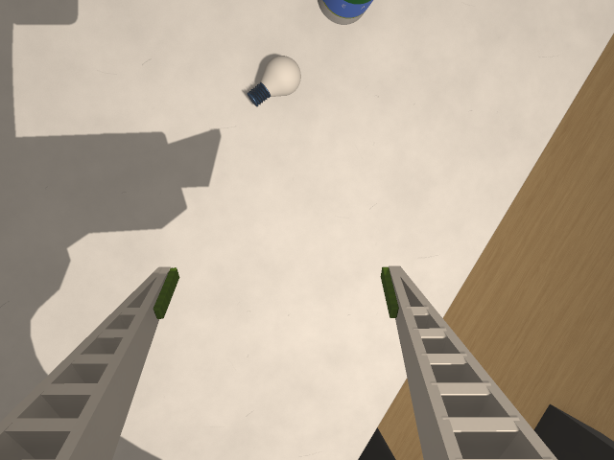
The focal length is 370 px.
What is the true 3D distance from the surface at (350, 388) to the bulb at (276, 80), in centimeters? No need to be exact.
35
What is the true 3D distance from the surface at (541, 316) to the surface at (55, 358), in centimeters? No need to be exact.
174
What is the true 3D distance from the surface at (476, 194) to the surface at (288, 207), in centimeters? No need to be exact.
23
